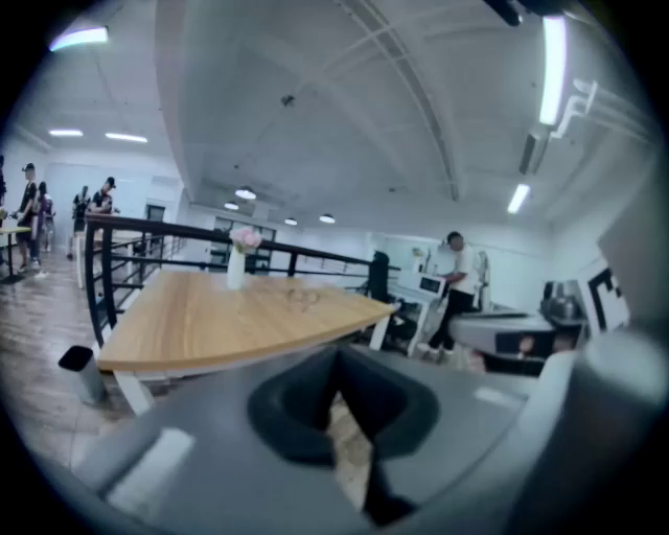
### For the point at (368, 204) and the point at (293, 159), whose distance to the camera is larger?
point at (368, 204)

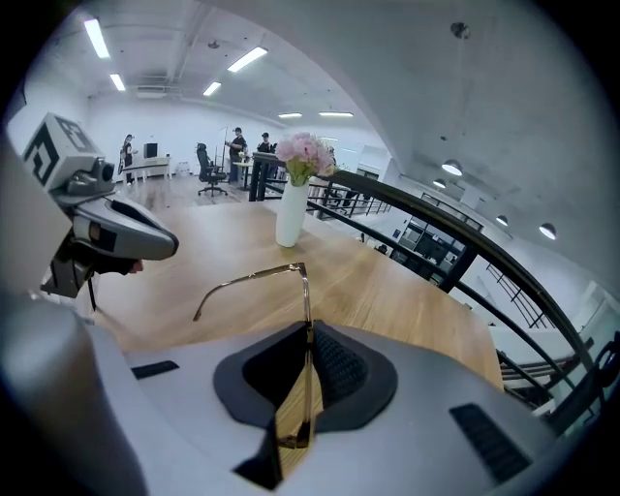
### For the point at (209, 148) and the point at (242, 344), whose distance to the camera is larger?
point at (209, 148)

